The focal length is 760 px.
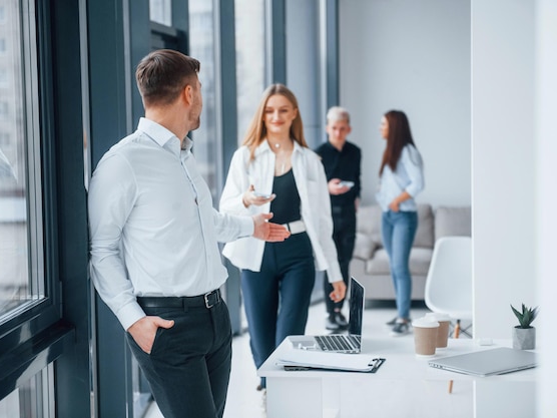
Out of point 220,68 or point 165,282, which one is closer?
point 165,282

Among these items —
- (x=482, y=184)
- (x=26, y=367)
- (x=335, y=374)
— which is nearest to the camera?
(x=26, y=367)

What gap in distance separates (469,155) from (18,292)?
651 centimetres

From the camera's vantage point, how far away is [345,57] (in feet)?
27.2

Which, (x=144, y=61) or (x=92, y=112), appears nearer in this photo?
(x=144, y=61)

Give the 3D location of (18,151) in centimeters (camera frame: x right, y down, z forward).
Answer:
(-77, -17, 227)

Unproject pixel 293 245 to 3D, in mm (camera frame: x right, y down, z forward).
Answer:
(71, 177, 3744)

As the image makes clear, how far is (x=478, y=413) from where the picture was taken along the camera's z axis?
11.0ft

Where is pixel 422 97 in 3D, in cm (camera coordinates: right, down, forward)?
(155, -120, 818)

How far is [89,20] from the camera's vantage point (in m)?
2.60

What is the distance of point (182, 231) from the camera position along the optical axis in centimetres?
207

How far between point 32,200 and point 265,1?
4.83m

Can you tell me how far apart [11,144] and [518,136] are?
7.28 ft

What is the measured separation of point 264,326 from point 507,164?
142cm

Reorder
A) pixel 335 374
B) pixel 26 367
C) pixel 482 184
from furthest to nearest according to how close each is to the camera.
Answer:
pixel 482 184 → pixel 335 374 → pixel 26 367

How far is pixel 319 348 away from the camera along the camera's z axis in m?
2.73

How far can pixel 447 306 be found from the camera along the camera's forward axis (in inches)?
195

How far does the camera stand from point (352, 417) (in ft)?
13.3

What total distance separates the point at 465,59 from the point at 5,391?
7.05 meters

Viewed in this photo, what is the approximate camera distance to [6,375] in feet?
6.24

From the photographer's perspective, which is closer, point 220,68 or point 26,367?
point 26,367

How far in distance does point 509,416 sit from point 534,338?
71 centimetres

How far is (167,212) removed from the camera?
6.71ft
